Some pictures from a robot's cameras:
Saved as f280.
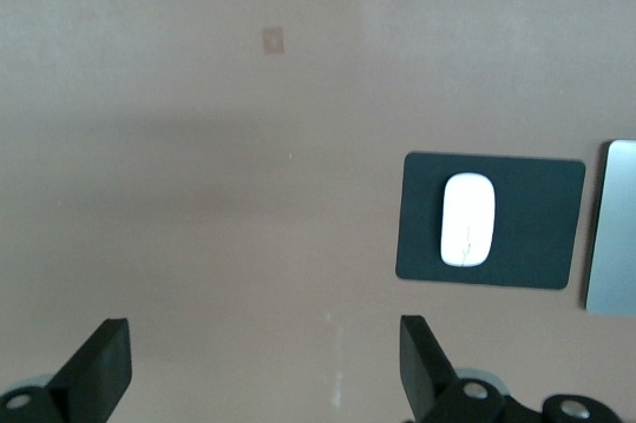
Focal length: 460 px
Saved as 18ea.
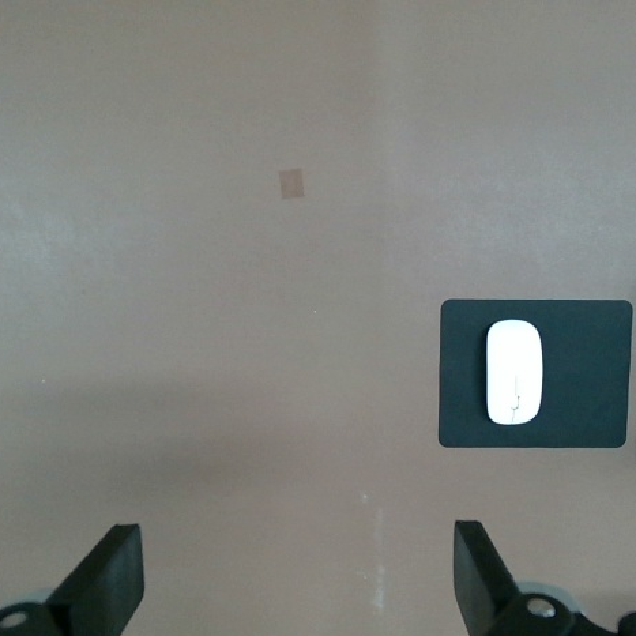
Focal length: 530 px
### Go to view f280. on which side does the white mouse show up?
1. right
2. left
1

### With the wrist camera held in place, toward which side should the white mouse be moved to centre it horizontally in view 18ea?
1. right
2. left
2

